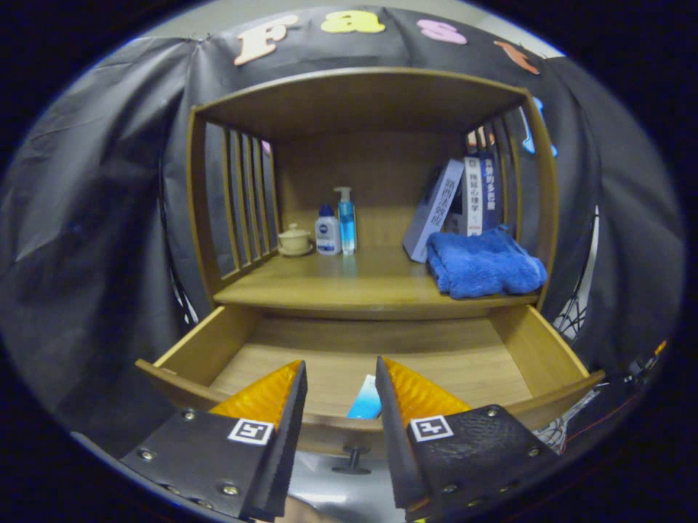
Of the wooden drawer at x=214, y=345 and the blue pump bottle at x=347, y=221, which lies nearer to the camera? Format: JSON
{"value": "wooden drawer"}
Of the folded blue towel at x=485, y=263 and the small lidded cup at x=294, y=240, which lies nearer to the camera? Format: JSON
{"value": "folded blue towel"}
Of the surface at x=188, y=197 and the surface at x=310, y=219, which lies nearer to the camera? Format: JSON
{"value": "surface at x=188, y=197"}
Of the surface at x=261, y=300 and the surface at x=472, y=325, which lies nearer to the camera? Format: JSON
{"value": "surface at x=261, y=300"}
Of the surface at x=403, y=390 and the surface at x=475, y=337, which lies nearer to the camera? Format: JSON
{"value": "surface at x=403, y=390"}
